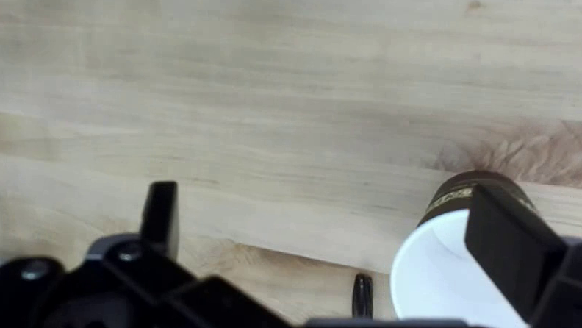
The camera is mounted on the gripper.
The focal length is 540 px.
**Can you tell how far point (156, 173) is from the camera in cm? A rough figure will do.**
44

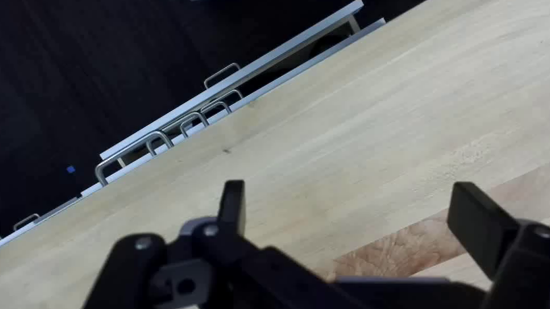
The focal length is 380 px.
**Can you tell how far point (13, 289) is from the camera in cm? A rough figure will do.**
38

